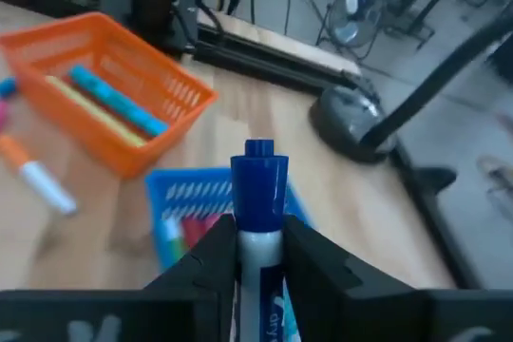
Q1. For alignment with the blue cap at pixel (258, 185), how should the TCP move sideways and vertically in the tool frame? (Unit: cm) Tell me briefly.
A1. Just 0.2cm to the left and 2.1cm up.

